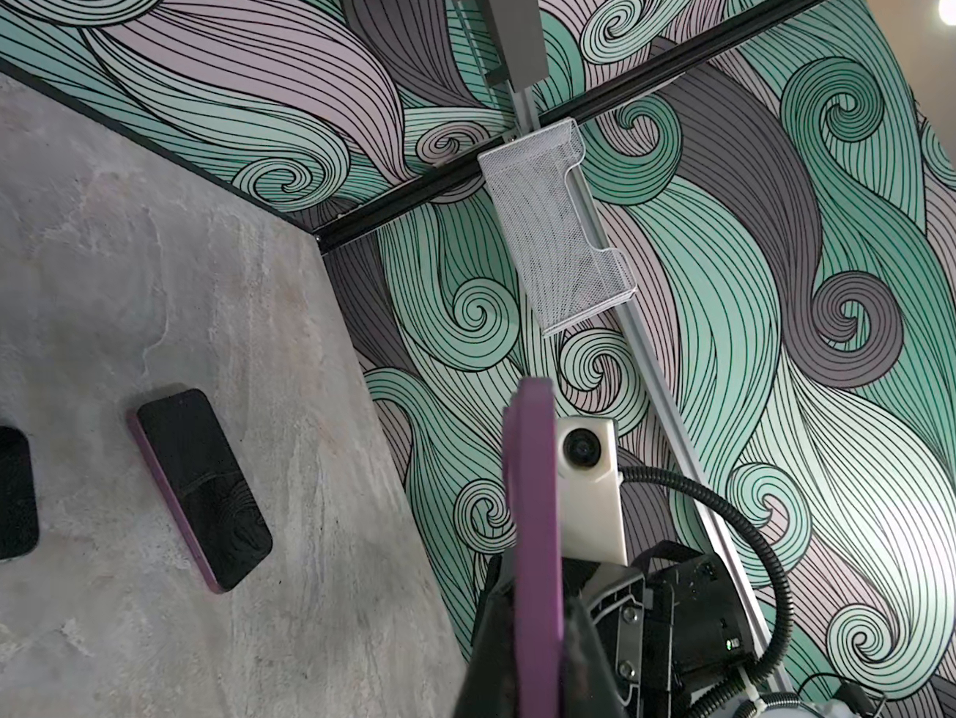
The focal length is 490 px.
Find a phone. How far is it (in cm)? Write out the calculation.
Pixel: (182, 442)
Edges: (162, 398), (245, 576)
Apparent size = √((245 − 162)² + (576 − 398)²) = 196 px
Actual size ≈ 14.6 cm
Depth = focal length × actual size ÷ apparent size = 490 × 14.6 ÷ 196 = 36.5 cm
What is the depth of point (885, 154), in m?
0.748
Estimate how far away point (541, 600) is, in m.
0.076
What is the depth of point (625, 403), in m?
0.778
